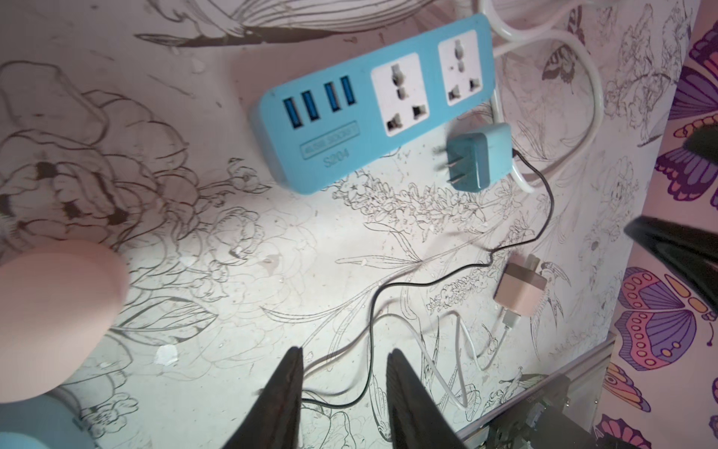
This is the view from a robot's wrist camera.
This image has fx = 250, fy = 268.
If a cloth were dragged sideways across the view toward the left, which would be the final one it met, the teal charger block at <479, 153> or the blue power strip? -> The blue power strip
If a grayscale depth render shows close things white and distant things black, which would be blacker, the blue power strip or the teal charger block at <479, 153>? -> The teal charger block
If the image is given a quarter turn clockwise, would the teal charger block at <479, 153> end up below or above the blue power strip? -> Below
